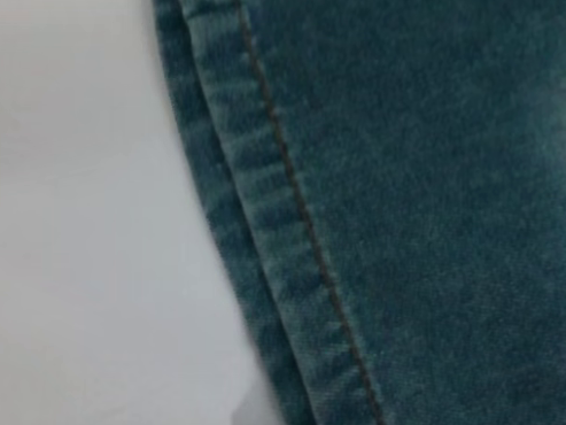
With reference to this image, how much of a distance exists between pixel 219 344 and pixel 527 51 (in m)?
0.124

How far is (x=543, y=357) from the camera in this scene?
204 millimetres

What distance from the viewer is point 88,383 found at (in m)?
0.213

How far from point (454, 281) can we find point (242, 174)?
6.9 centimetres

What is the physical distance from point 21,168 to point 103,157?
2.6cm

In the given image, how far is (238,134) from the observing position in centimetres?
21.0

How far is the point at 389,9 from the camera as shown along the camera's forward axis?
0.207 meters

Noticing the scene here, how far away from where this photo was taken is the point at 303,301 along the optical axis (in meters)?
0.209

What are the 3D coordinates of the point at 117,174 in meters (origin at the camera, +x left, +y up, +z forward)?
(0.051, 0.012, 0.212)

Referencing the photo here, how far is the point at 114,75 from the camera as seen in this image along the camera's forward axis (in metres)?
0.212

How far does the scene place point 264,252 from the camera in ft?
0.687

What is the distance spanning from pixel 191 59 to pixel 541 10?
0.334ft

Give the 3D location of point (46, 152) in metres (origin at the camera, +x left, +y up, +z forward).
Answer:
(0.073, 0.019, 0.213)

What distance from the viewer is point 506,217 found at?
0.206 meters

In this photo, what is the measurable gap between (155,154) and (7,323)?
6.9 cm

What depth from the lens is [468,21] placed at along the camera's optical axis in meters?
0.205

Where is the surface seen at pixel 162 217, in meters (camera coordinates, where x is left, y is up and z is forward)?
(0.037, -0.002, 0.212)

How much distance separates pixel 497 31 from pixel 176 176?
0.103 meters
